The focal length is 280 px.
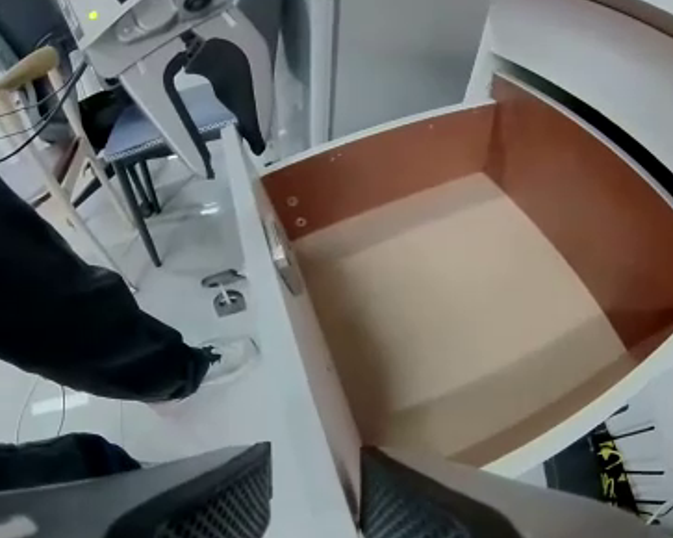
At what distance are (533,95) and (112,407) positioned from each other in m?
1.017

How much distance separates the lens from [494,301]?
0.255 meters

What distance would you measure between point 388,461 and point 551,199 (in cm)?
31.1

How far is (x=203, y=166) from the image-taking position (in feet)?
0.646

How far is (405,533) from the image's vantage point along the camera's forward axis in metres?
0.059

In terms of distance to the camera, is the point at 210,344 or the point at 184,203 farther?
the point at 184,203

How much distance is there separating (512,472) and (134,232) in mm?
1218

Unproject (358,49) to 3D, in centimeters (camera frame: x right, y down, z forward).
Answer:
(5.4, -47.4, 53.9)

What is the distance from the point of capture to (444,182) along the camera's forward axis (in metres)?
0.348

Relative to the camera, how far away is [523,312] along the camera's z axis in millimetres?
244

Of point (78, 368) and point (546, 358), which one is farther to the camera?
point (78, 368)

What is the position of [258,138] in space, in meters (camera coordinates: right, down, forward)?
(-0.061, -0.106, 0.214)

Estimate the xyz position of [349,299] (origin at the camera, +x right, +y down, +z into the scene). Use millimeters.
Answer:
(13, 30, 278)

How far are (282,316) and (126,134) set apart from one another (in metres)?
0.769

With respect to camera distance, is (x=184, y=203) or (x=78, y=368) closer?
(x=78, y=368)

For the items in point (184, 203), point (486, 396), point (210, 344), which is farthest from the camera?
point (184, 203)

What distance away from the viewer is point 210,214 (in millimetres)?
1010

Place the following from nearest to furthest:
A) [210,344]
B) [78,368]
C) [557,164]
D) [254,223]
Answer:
1. [254,223]
2. [557,164]
3. [78,368]
4. [210,344]

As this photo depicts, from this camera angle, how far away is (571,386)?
0.644ft

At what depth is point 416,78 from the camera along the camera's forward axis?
636 mm

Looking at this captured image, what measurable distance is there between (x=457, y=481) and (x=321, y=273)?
0.252 metres

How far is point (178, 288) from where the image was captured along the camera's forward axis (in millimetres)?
800

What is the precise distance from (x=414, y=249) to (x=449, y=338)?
0.104 m
